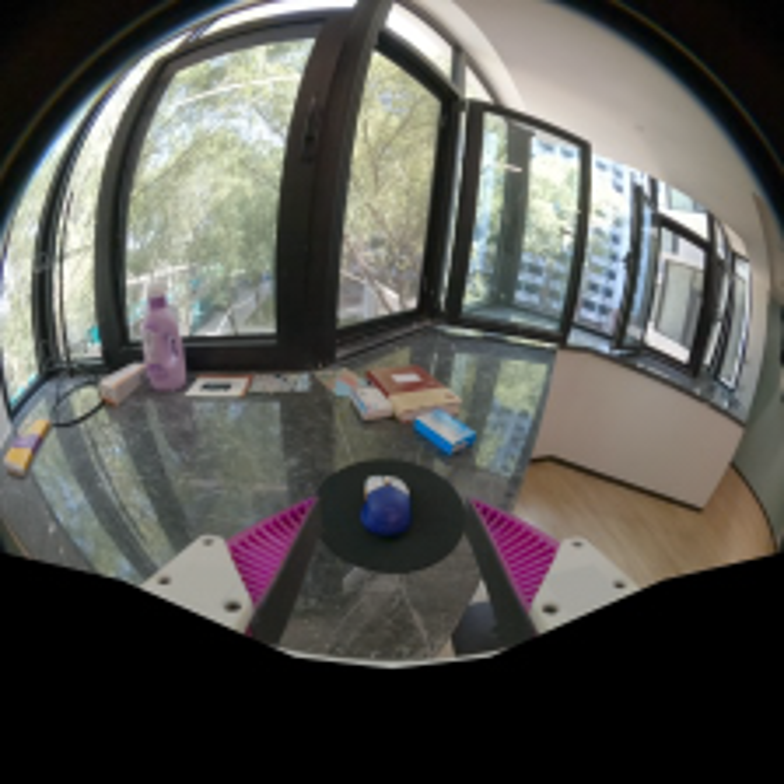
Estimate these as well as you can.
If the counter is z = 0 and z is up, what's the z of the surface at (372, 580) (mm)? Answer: 0
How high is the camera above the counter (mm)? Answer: 340
